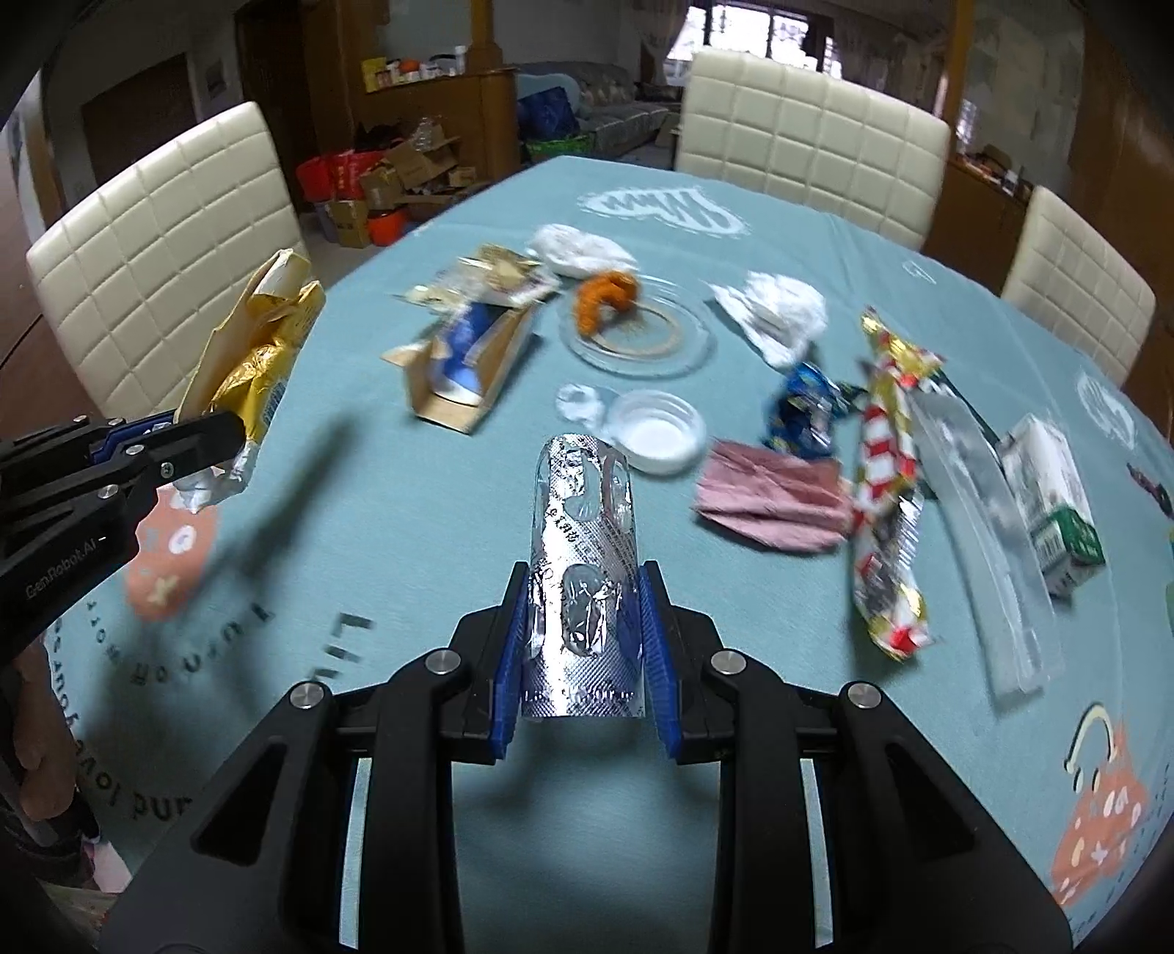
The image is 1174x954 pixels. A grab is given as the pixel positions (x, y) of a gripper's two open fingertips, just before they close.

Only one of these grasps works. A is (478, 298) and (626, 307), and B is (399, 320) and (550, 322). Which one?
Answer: B

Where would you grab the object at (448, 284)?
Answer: [[399, 320], [551, 321]]

